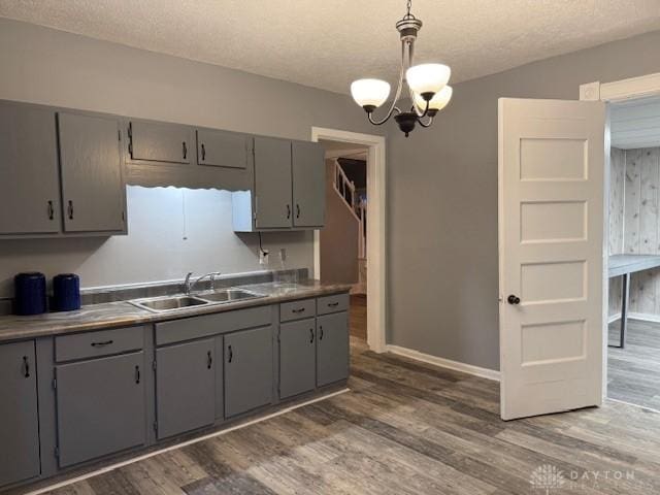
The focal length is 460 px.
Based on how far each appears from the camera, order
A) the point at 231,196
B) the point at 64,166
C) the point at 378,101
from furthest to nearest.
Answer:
the point at 231,196, the point at 64,166, the point at 378,101

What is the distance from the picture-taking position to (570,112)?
3.16 m

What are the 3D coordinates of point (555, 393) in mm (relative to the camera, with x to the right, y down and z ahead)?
(1592, 1031, 3252)

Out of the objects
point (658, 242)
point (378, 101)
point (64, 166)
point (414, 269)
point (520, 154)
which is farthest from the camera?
point (658, 242)

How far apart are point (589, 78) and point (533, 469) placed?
268cm

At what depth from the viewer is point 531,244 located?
314 cm

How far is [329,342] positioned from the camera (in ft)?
12.0

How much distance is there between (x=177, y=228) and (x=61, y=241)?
0.77 metres

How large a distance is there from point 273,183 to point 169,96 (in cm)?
97

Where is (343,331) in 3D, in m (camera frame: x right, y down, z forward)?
(0.11, 0.68, 3.75)

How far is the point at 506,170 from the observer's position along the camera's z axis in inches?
121

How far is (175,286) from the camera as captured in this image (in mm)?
3367

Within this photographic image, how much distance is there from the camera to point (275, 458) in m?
2.74

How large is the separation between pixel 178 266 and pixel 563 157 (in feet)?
9.34

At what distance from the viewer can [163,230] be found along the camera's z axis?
3.34 meters

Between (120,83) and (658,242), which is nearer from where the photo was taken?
(120,83)

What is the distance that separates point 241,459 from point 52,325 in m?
1.30

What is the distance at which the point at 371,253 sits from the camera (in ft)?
15.8

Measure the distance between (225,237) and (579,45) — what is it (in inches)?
117

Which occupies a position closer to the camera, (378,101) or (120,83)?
(378,101)

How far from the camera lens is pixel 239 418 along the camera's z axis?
10.4ft

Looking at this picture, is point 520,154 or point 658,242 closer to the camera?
point 520,154

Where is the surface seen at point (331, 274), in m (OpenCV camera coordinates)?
(0.03, 0.48, 8.01)
